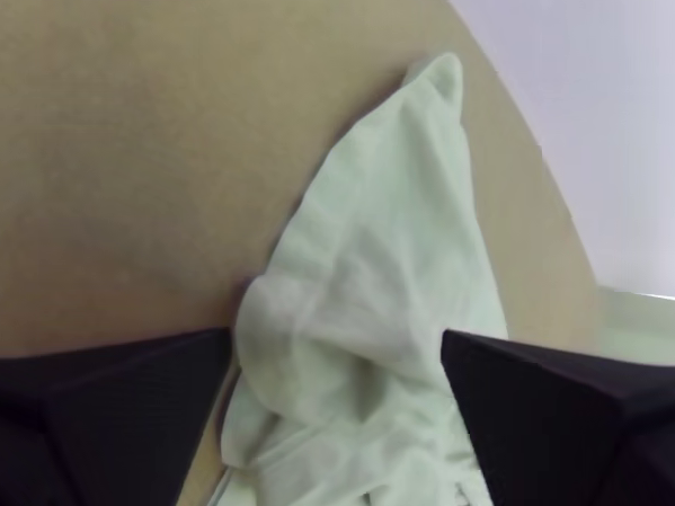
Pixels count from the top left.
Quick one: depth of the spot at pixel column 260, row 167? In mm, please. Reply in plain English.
The spot at pixel column 260, row 167 is at a depth of 125 millimetres.
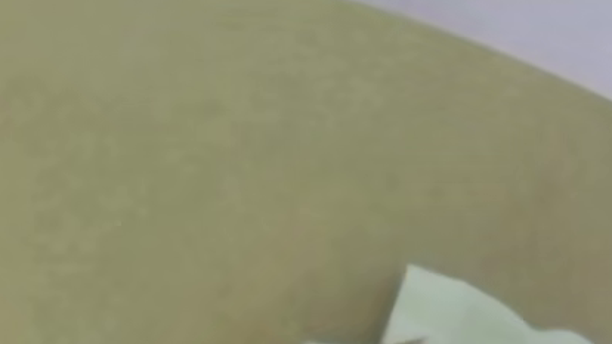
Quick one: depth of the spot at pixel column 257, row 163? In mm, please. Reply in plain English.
The spot at pixel column 257, row 163 is at a depth of 188 millimetres.
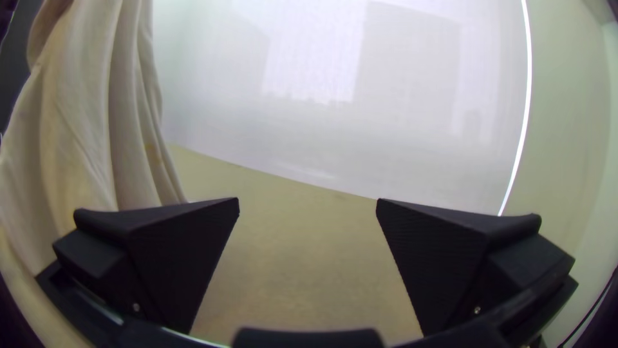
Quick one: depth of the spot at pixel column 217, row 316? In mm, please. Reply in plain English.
The spot at pixel column 217, row 316 is at a depth of 160 millimetres.
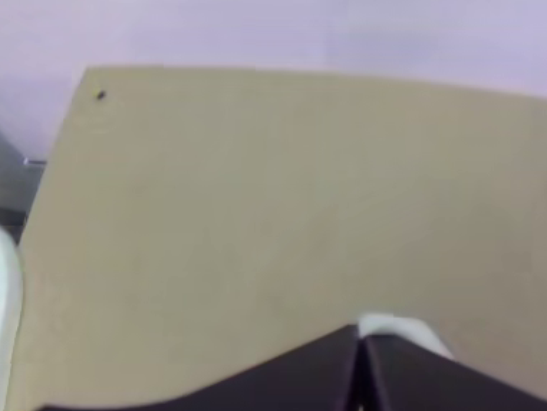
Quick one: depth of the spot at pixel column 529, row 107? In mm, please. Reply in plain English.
The spot at pixel column 529, row 107 is at a depth of 269 millimetres.
